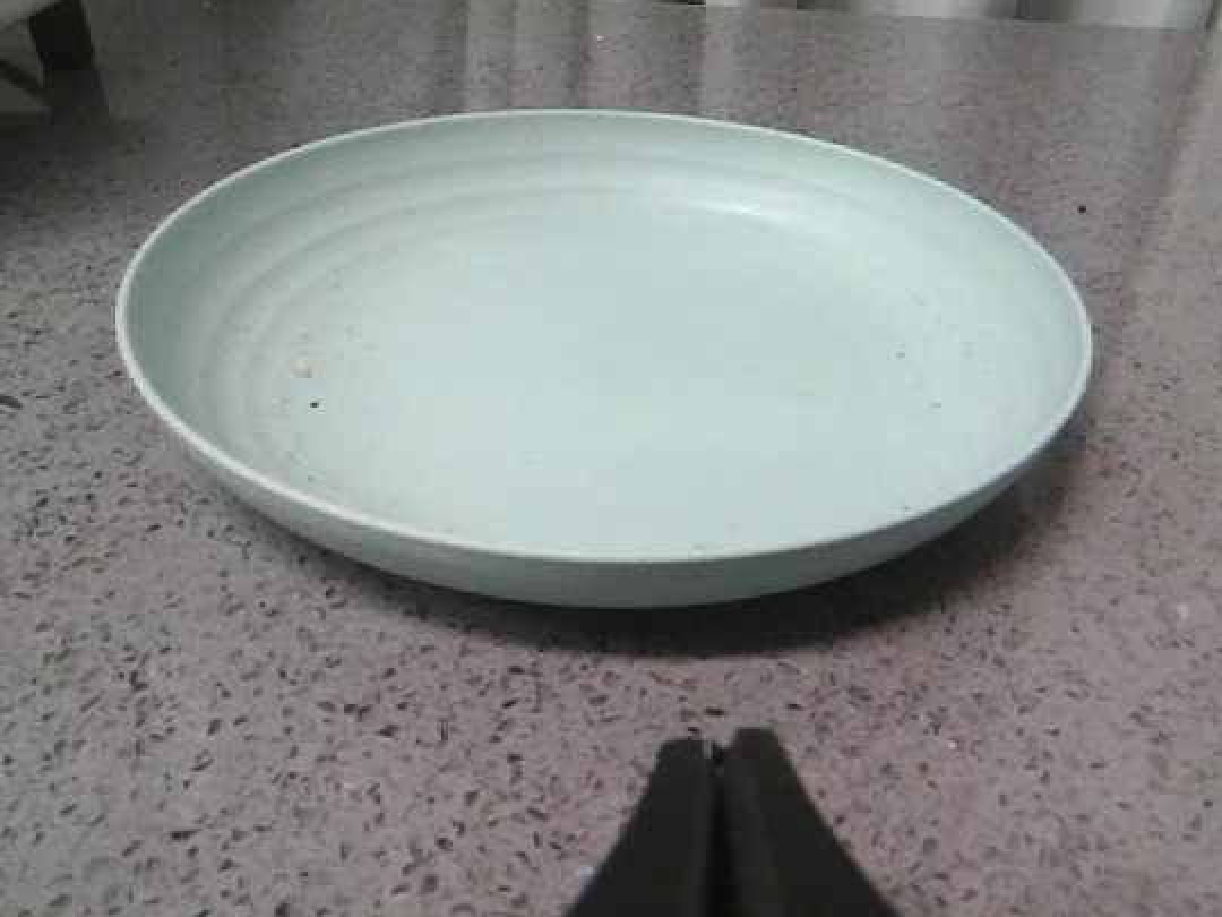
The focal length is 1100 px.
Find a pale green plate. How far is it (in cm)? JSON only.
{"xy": [603, 349], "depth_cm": 26.3}
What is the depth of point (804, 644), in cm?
19.5
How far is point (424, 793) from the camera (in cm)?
16.4
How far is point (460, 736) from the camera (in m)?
0.173
